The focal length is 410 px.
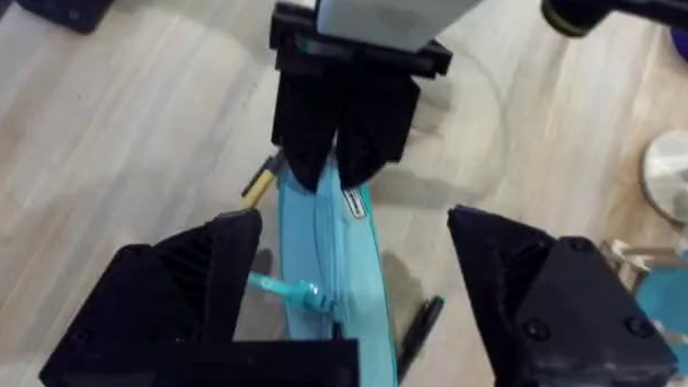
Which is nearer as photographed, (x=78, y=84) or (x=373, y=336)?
(x=373, y=336)

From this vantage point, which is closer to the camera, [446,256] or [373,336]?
[373,336]

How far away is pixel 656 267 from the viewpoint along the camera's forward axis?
0.38 meters

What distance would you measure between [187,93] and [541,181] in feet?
1.15

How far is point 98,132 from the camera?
0.36 metres

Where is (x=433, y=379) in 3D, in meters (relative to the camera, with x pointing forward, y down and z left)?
(0.364, 0.164, -0.079)

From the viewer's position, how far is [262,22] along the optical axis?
39.7 cm

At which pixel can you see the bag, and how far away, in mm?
(332, 262), 274 mm

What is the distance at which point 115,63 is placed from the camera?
37.2cm

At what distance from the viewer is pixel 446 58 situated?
23.1 centimetres

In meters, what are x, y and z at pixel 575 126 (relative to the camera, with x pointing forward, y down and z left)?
(0.425, -0.070, -0.242)

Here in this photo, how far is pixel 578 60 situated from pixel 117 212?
480mm

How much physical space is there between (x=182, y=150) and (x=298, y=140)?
15.4cm

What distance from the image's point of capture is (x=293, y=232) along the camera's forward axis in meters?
0.30

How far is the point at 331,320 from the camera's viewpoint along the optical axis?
0.863 feet

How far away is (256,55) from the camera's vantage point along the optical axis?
0.39 m

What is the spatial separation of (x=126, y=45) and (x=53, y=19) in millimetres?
61
